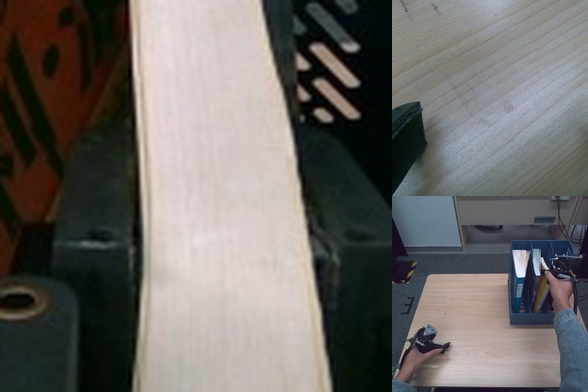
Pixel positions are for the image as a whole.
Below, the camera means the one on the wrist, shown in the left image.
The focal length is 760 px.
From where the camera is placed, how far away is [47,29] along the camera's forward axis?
10.6 centimetres

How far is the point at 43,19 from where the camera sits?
0.105 m

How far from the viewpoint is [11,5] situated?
9.7 cm

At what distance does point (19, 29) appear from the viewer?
0.099 m

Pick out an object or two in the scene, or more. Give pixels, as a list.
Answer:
- thin yellow book (218, 222)

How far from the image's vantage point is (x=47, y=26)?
10.6 cm

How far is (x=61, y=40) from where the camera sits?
4.36 inches

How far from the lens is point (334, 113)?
0.283 metres

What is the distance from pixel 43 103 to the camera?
109 millimetres
